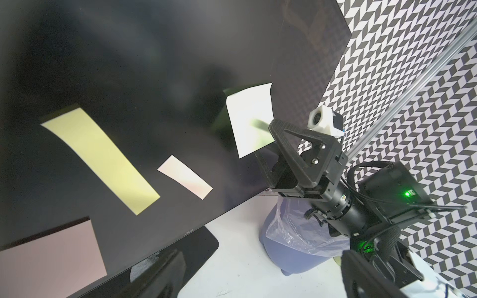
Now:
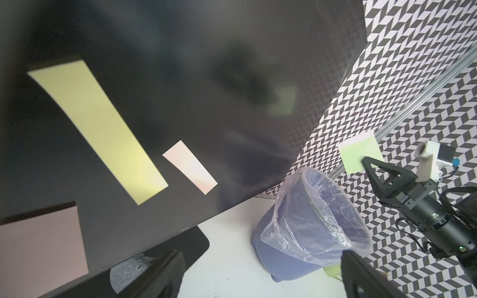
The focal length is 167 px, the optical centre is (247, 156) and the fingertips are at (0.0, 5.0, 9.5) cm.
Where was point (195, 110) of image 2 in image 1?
[182, 127]
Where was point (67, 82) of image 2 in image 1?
[71, 126]
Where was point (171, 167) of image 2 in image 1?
[167, 179]
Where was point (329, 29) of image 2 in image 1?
[304, 31]
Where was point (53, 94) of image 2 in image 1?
[62, 136]
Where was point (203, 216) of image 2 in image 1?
[206, 217]
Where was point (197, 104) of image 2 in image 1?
[183, 122]
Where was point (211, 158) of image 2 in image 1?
[207, 165]
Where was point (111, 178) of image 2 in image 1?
[113, 195]
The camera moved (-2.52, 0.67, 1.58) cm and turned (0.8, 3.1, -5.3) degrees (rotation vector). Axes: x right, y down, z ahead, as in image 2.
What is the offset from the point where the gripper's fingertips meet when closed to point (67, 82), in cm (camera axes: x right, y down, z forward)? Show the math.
Same point in image 1: (71, 126)
Lens distortion: small, but non-square pixels can throw off triangulation
Depth by eye ≈ 8.0 cm
Right of the camera ≈ -8.6 cm
Down from the camera ≈ -3.3 cm
Offset = (right, down, depth) - fingertips = (-8.6, -3.3, 8.0) - (0.0, 5.0, 9.5) = (-8.6, -8.3, -1.5) cm
Between the fingers? no
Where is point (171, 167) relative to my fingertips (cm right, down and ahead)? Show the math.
Same point in image 1: (167, 179)
Lens distortion: small
With the camera's turn undone = (167, 179) rotated by (-0.8, -3.1, 5.3) degrees = (153, 174)
Disparity in x = 153 - 171 = -18 px
Pixels from centre = 153 - 247 = -94 px
Depth = (focal length * move right - pixels from centre * move ahead) / disparity = (167 * (-2.52) - (-94) * 1.58) / (-18) = (-420.84 - (-148.52)) / (-18) = -272.32 / (-18) = 15.1 cm
Right of the camera = (x - centre x) * depth / focal length = (171 - 247) * 15.1 / 167 = -6.9 cm
Down from the camera = (y - centre y) * depth / focal length = (167 - 156) * 15.1 / 167 = 1.0 cm
Offset = (right, down, depth) - fingertips = (-6.9, 1.0, 15.1) - (0.0, 5.0, 9.5) = (-6.9, -4.0, 5.6) cm
Between the fingers? no
